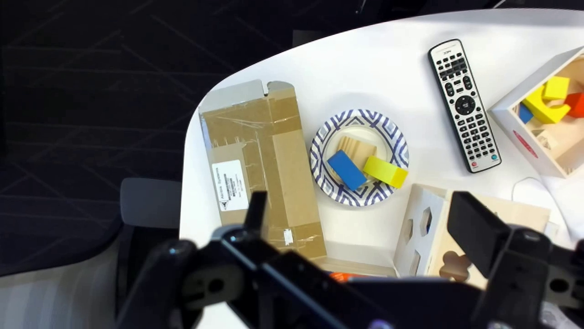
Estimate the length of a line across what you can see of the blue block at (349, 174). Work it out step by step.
True size ≈ 6.3 cm
Edge pixels: (333, 155), (359, 186)
Size in pixels = sqrt((359 - 333)^2 + (186 - 155)^2) = 40 px
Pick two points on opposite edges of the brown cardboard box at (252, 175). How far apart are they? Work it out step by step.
True size ≈ 15.3 cm
Edge pixels: (215, 183), (308, 164)
Size in pixels = sqrt((308 - 215)^2 + (183 - 164)^2) = 95 px
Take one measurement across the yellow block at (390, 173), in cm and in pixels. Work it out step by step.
True size ≈ 6.5 cm
Edge pixels: (366, 163), (404, 180)
Size in pixels = sqrt((404 - 366)^2 + (180 - 163)^2) = 42 px
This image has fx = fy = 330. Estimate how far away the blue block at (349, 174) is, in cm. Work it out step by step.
Depth = focal length * true size / size in pixels = 330 * 6.3 / 40 = 52.0 cm
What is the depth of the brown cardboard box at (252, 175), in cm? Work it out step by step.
Depth = focal length * true size / size in pixels = 330 * 15.3 / 95 = 53.1 cm
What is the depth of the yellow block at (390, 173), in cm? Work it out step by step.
Depth = focal length * true size / size in pixels = 330 * 6.5 / 42 = 51.1 cm
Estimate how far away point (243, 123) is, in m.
0.503
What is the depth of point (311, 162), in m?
0.528
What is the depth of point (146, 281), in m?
0.092
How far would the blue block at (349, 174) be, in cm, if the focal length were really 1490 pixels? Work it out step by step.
Depth = focal length * true size / size in pixels = 1490 * 6.3 / 40 = 234.7 cm
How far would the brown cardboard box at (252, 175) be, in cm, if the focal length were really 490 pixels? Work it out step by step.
Depth = focal length * true size / size in pixels = 490 * 15.3 / 95 = 78.9 cm
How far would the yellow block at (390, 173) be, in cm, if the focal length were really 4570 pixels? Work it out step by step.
Depth = focal length * true size / size in pixels = 4570 * 6.5 / 42 = 707.3 cm
